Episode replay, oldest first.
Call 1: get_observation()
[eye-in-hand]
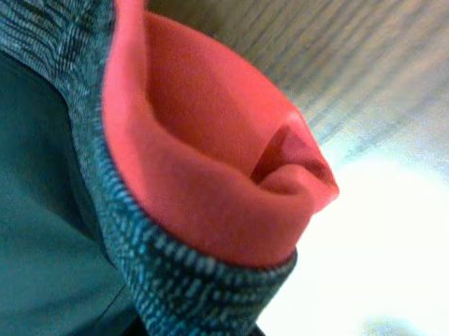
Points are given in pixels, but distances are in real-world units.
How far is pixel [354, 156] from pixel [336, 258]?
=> ~2.0 inches
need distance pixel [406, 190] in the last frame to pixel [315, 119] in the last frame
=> About 2.0 inches apart.
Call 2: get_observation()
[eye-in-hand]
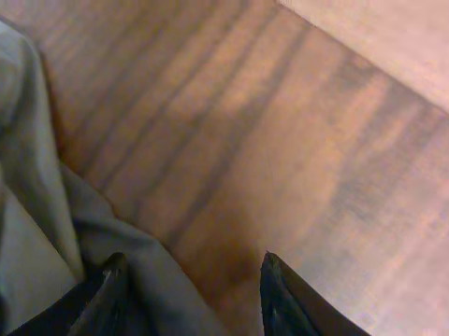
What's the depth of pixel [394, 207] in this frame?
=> About 4.3 inches from the camera.
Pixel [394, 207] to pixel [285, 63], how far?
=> The distance is about 2.5 inches.
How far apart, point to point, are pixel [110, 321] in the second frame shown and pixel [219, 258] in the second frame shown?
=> Estimated: 1.6 inches.
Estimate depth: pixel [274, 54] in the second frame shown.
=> I'd estimate 4.6 inches.
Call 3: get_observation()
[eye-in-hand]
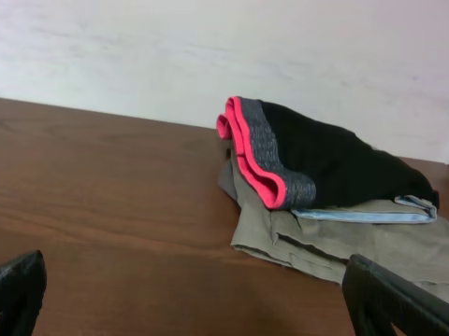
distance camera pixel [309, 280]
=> I'd say 12.8 inches.
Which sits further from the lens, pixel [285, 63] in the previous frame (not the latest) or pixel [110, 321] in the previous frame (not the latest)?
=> I'd go with pixel [285, 63] in the previous frame (not the latest).
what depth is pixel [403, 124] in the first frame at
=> It's about 5.0 inches away.
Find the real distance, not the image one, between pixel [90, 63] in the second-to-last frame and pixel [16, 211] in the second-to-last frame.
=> Somewhere around 2.5 inches.
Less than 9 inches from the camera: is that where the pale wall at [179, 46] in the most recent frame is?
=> no
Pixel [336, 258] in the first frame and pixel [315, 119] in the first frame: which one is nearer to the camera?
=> Pixel [315, 119] in the first frame is the nearer one.
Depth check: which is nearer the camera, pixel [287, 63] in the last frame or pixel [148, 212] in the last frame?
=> I'd say pixel [148, 212] in the last frame.
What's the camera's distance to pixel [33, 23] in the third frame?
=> I'd say 20.0 inches.
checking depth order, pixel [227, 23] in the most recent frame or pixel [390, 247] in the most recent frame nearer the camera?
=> Pixel [390, 247] in the most recent frame is closest.
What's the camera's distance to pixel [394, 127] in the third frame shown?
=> Somewhere near 25.2 inches.
